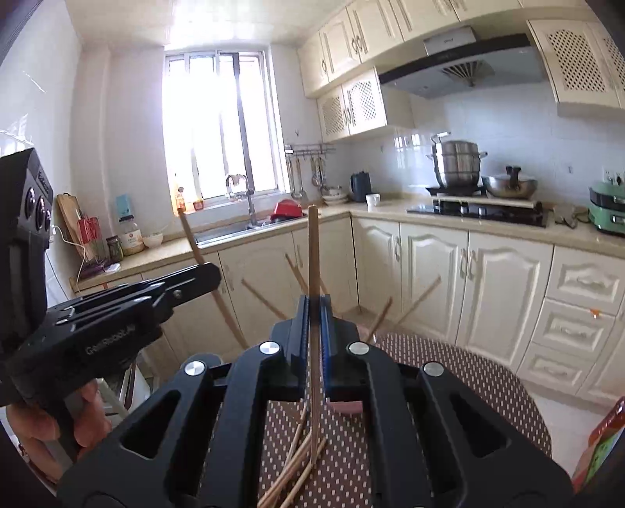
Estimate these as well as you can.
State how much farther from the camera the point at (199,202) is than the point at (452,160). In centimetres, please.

~61.1 centimeters

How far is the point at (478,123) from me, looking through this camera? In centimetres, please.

~117.3 centimeters

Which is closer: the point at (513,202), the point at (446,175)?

The point at (513,202)

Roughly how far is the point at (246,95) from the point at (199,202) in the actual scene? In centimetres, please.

~110.6 centimeters

